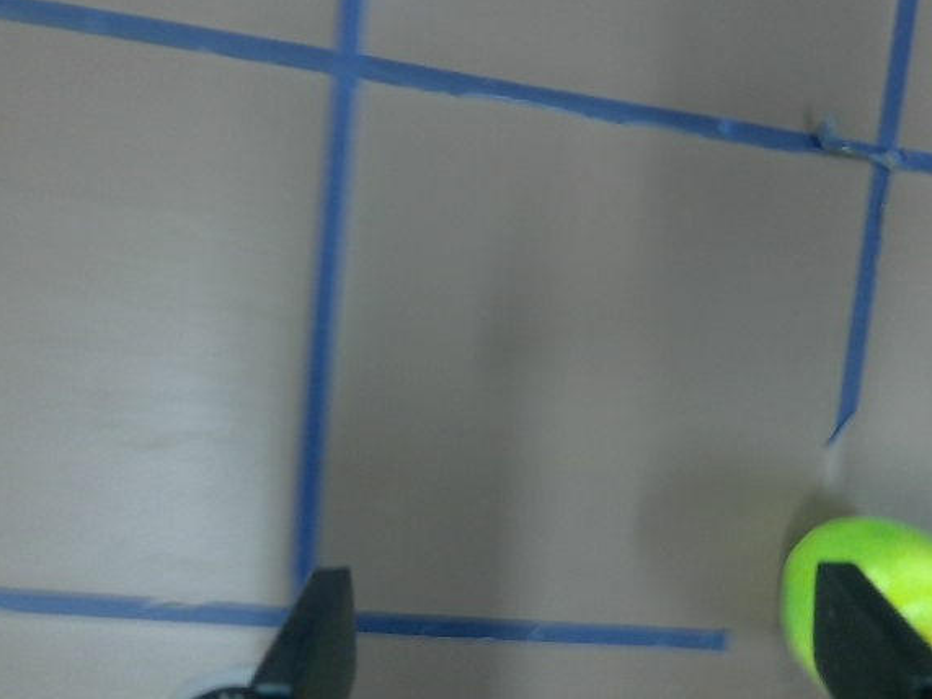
The gap from the gripper tips to the bright lime-green apple is around 241 mm.
